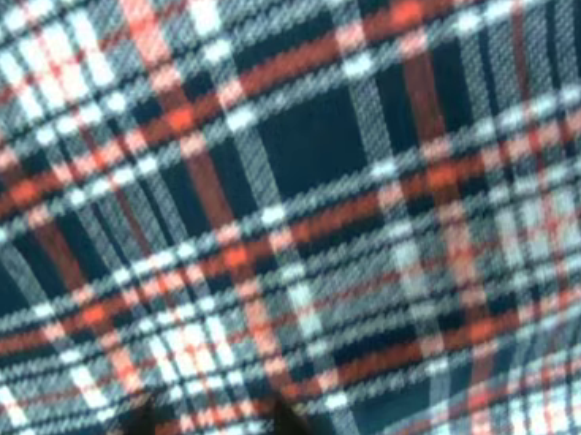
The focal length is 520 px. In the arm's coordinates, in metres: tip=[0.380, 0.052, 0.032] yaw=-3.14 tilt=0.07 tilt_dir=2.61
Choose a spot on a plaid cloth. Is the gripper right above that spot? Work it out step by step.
Plaid cloth: pixel (323, 170)
Spot straight below the gripper: (218, 308)
Error right in the image ≈ 0.023 m
Error up in the image ≈ 0.034 m
Image right, in the arm's axes = (cos(yaw), sin(yaw)) = (cos(-3.14), sin(-3.14)) = (-1.000, -0.002)
Image up, in the arm's axes = (-sin(yaw), cos(yaw)) = (0.002, -1.000)
Move = error right · image right + error up · image up = 0.023 · (-1.000, -0.002) + 0.034 · (0.002, -1.000) = (-0.023, -0.034) m
Goal = tip + move = (0.380, 0.052) + (-0.023, -0.034) = (0.357, 0.018) m
Length of the move = √((-0.023)² + (-0.034)²) = 0.041 m
Lined up (within 0.02 m)? 0.041 ≥ 0.02, so no
